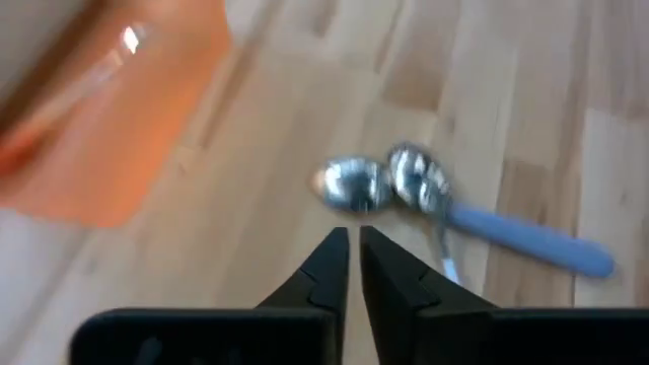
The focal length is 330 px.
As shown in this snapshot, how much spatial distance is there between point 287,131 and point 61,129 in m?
0.155

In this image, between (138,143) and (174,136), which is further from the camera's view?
(174,136)

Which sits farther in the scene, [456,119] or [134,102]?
[456,119]

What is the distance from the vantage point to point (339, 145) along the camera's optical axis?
0.208 metres

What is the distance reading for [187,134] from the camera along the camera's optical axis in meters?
0.219

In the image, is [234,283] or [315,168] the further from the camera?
[315,168]

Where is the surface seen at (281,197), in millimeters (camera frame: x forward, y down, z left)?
(198, 7, 27)

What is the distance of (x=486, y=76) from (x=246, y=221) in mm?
183

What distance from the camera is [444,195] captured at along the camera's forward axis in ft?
0.611

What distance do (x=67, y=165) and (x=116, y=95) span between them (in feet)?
0.189

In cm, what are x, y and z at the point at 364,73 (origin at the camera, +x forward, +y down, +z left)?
(22.8, -7.8, -2.6)

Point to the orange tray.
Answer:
(112,122)

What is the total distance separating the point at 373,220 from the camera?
0.189 metres

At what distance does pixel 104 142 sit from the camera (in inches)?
6.67

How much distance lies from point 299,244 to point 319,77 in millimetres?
118

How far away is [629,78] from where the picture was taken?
212 millimetres

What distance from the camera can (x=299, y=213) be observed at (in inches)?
7.60

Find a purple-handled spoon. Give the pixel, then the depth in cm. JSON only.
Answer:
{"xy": [527, 238], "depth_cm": 17.4}

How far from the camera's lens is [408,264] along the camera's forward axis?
77 mm
